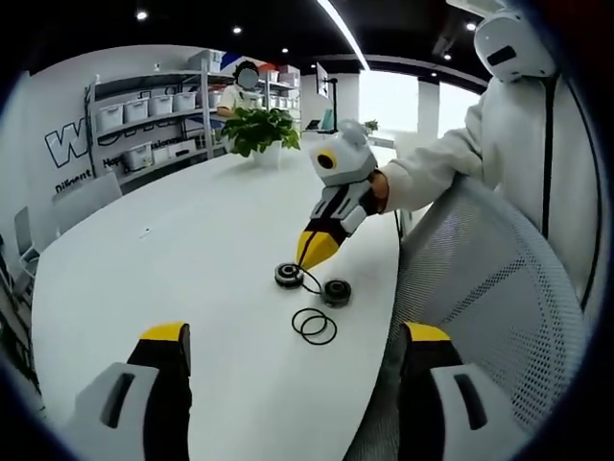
Work out whether the spot at pixel [347, 230] or the spot at pixel [380, 225] is the more distant one.
the spot at pixel [380, 225]

Work out whether the spot at pixel [334, 319] or the metal wheel at [289, 275] is the more distant one.
the metal wheel at [289, 275]

Work out whether the spot at pixel [315, 114] or the spot at pixel [237, 172] is the more distant one.
the spot at pixel [315, 114]

Work out whether the spot at pixel [308, 117] or the spot at pixel [366, 251] is the more distant one.
the spot at pixel [308, 117]

